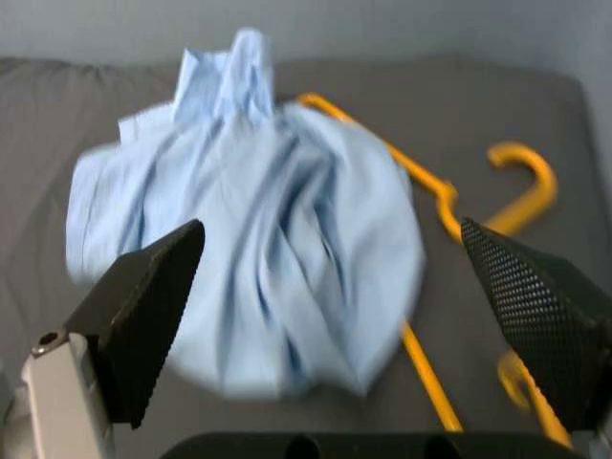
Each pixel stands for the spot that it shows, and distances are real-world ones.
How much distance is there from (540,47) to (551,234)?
0.19 meters

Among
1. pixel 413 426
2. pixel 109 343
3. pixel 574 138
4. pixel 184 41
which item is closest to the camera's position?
pixel 109 343

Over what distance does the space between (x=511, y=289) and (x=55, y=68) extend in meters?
0.86

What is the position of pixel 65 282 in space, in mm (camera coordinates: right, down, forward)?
(-269, 43, 346)

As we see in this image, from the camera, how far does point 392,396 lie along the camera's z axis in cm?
24.3

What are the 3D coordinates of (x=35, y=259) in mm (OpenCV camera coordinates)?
(-327, 26, 375)

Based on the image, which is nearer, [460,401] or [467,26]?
[460,401]

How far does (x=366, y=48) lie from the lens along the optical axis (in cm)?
43.7

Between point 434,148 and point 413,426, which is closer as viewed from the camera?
point 413,426

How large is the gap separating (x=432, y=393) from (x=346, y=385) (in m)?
0.07

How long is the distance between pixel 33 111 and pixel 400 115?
0.66 meters

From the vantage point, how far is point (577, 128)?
34.3 centimetres

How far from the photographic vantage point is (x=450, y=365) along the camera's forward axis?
249 millimetres

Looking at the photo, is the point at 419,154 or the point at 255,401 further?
the point at 419,154

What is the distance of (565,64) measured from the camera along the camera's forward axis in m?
0.36

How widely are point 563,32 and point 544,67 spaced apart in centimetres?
3.3

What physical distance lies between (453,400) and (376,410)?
0.06 metres

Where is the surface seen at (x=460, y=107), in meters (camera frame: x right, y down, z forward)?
(0.194, -0.115, 0.380)

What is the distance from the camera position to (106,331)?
0.07 metres

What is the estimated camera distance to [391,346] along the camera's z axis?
0.829 feet

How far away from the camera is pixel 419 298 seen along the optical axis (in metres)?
0.27

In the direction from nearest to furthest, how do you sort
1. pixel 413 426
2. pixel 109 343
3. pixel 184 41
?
pixel 109 343, pixel 413 426, pixel 184 41

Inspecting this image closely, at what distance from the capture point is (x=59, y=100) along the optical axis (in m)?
0.58
